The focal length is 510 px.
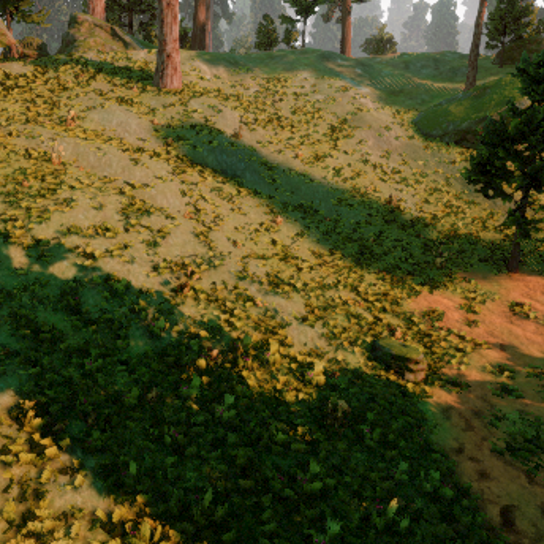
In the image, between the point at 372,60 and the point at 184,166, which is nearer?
the point at 184,166

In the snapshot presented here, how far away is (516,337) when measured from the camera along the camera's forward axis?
18.3m

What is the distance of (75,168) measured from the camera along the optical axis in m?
17.8

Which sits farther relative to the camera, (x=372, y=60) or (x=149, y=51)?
(x=372, y=60)

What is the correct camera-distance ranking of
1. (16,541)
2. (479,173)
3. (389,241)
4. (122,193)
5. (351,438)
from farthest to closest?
(389,241) → (479,173) → (122,193) → (351,438) → (16,541)

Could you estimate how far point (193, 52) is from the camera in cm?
3632

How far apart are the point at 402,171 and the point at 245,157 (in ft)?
32.1

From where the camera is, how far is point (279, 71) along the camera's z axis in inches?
1491

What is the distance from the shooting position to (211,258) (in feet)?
55.6

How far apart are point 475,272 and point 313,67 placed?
2302 centimetres

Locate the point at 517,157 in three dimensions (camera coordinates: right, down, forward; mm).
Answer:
(9245, -4549, 20515)

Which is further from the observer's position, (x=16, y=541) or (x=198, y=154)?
(x=198, y=154)

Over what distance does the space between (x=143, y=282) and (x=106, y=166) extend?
21.2 feet

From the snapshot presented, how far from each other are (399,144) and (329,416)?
74.4ft

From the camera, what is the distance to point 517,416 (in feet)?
48.8

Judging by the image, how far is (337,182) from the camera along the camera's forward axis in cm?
2645

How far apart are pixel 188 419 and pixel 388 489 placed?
4224mm

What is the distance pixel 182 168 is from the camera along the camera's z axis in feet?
68.9

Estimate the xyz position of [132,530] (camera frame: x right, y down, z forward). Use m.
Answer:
(-2.34, 4.15, 8.61)

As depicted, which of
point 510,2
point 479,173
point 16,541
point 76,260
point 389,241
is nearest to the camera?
point 16,541

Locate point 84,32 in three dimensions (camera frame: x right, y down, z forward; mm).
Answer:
(-15497, -19901, 38082)

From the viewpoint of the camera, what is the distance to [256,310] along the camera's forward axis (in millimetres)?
15945

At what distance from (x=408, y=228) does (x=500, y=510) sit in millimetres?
14315
